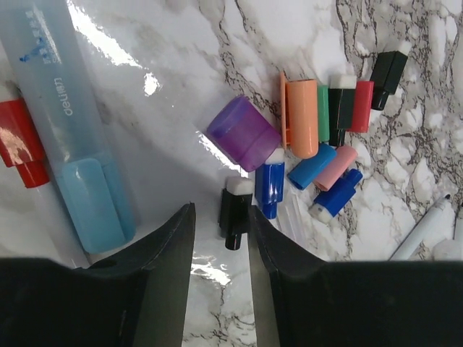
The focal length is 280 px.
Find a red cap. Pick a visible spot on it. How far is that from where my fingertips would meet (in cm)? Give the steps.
Where the fingertips would meet: at (221, 212), depth ~ 14.9 cm
Red cap: at (364, 90), depth ~ 16.4 cm
Ahead = object depth - fingertip depth = 16.4 - 14.9 = 1.5 cm
Right of the fingertips ~ 8.2 cm
Down from the fingertips ~ -6.9 cm
Straight-line distance = sqrt(ahead**2 + right**2 + down**2) = sqrt(1.5**2 + 8.2**2 + (-6.9)**2) = 10.8 cm
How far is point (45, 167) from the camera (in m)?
0.118
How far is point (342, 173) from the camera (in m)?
0.173
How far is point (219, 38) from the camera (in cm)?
13.5
